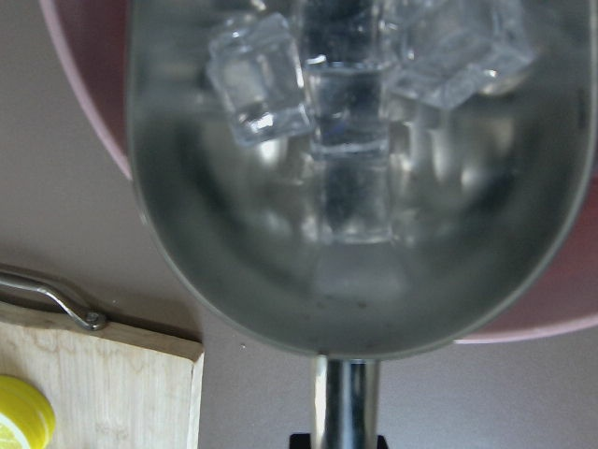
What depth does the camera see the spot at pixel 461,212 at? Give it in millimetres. roughly 110 mm
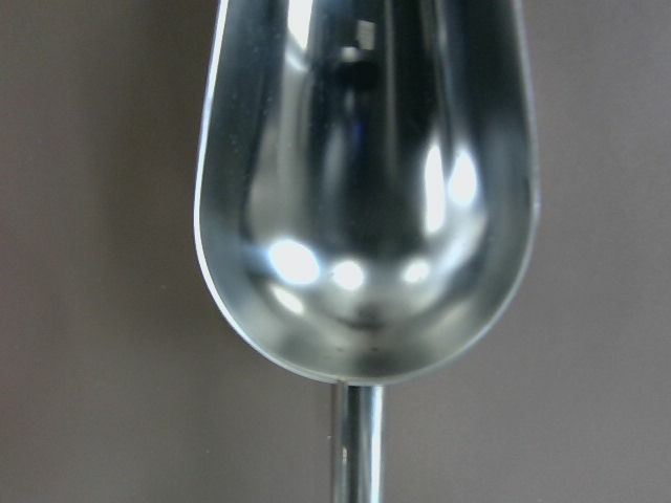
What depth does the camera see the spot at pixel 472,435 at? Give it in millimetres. roughly 208 mm
